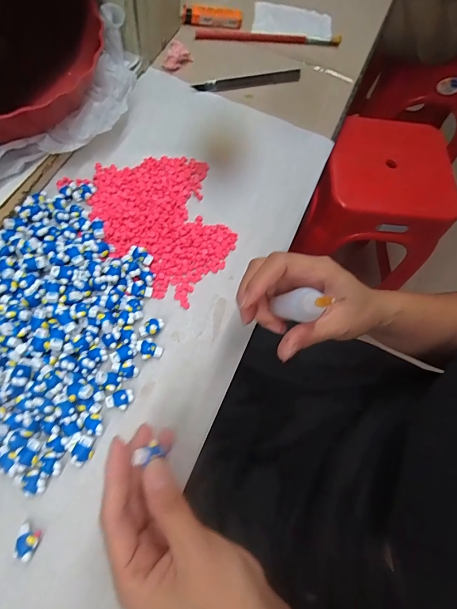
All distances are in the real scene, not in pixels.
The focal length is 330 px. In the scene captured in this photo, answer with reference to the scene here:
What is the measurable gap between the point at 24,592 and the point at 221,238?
1.041 ft

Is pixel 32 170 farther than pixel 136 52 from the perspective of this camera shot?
No

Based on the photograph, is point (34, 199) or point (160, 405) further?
point (34, 199)

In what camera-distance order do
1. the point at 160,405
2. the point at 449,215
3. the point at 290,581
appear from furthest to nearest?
the point at 449,215 > the point at 290,581 > the point at 160,405

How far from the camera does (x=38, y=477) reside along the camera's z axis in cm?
21.7

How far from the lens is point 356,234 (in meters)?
0.77

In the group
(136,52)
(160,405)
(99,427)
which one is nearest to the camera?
(99,427)

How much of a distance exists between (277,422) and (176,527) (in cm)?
21.8

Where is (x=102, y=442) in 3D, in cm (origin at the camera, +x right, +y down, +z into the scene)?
(-9.9, 10.8, 24.2)

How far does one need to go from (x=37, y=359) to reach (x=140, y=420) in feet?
0.30

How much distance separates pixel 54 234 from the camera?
298mm

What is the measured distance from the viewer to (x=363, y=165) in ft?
2.43

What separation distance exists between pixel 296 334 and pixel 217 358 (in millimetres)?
90

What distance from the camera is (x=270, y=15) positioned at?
490 millimetres

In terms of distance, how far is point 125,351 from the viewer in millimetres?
267

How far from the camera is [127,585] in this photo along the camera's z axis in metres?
0.15

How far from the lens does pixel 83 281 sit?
27.3 centimetres

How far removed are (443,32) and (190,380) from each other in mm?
1020

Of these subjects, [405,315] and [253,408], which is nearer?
[405,315]

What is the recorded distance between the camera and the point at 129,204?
1.056 ft

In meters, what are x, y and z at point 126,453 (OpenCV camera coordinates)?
(-0.060, 0.087, 0.181)

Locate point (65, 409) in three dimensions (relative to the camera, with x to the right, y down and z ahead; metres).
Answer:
(-0.122, 0.079, 0.230)

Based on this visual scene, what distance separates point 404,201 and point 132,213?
624mm
